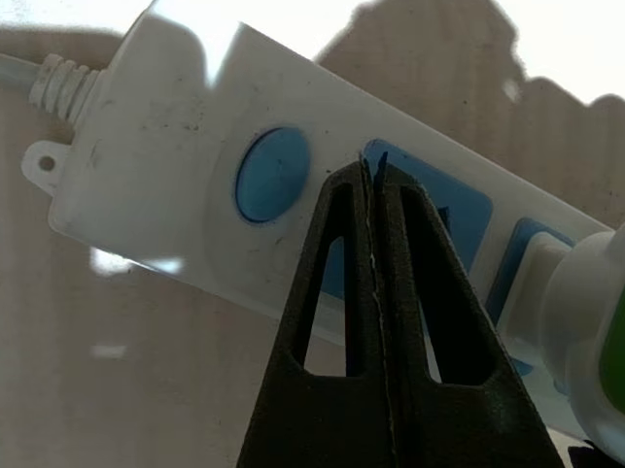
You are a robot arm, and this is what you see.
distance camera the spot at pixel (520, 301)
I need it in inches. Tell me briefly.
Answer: The depth of the spot at pixel (520, 301) is 6.5 inches.
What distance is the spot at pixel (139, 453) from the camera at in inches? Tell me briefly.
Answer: The spot at pixel (139, 453) lies at roughly 6.7 inches from the camera.
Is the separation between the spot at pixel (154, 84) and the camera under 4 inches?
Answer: No.
